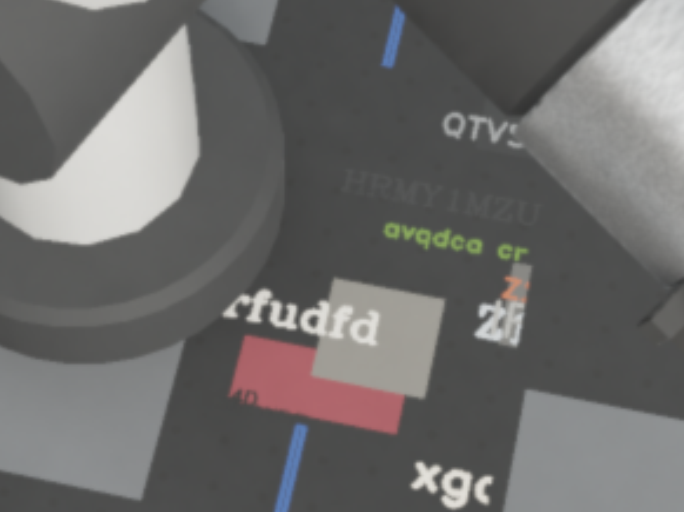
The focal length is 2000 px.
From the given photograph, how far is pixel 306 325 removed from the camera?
24.19 inches

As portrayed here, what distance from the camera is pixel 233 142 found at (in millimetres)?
603

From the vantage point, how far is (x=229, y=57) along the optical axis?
617mm

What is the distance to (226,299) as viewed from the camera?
1.986 ft

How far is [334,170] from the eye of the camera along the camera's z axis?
25.15 inches
